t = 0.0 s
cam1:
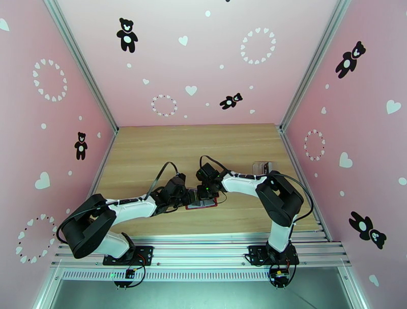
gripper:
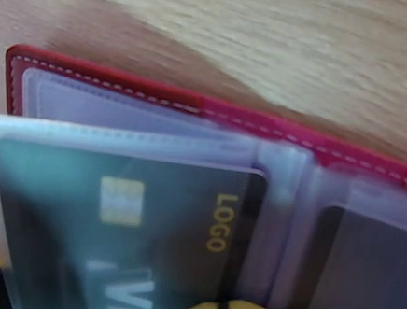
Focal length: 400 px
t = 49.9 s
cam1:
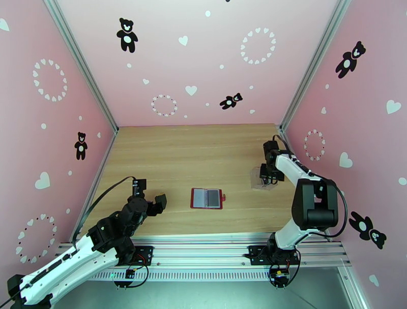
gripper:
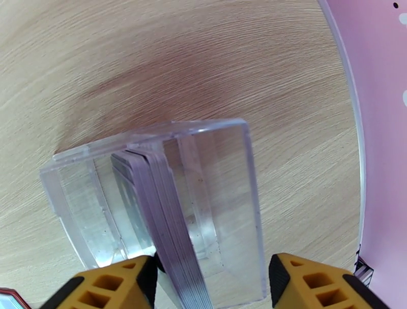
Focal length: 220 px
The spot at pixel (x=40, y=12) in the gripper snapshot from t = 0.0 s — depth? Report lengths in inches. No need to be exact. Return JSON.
{"answer_in": 4}

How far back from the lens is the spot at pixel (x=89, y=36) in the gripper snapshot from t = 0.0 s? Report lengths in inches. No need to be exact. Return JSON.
{"answer_in": 4}

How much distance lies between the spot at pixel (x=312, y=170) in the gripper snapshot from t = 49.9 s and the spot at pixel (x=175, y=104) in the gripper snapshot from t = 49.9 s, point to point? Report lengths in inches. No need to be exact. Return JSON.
{"answer_in": 5}

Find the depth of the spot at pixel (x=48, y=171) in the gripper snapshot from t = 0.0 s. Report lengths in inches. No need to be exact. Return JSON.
{"answer_in": 3}

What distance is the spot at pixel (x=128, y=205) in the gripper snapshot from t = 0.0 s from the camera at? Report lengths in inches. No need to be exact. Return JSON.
{"answer_in": 3}

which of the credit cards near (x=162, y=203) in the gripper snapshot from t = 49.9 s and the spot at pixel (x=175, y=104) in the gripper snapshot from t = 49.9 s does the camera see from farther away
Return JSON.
{"answer": "spot at pixel (x=175, y=104) in the gripper snapshot from t = 49.9 s"}

